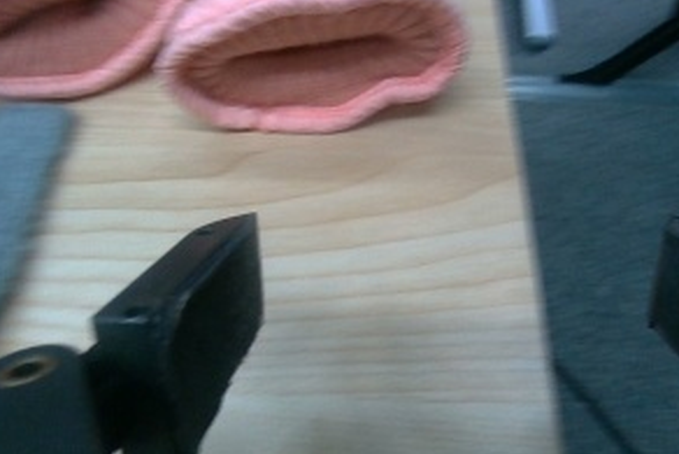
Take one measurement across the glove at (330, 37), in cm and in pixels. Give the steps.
True size ≈ 9.3 cm
Edges: (168, 37), (463, 37)
Apparent size = 463 − 168 = 295 px
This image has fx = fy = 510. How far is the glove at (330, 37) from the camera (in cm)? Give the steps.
Distance = focal length × true size ÷ apparent size = 510 × 9.3 ÷ 295 = 16.1 cm
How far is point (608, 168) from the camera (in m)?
1.032
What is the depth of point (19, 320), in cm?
13.3
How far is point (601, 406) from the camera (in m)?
0.716
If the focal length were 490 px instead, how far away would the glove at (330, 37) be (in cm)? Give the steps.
Distance = focal length × true size ÷ apparent size = 490 × 9.3 ÷ 295 = 15.4 cm
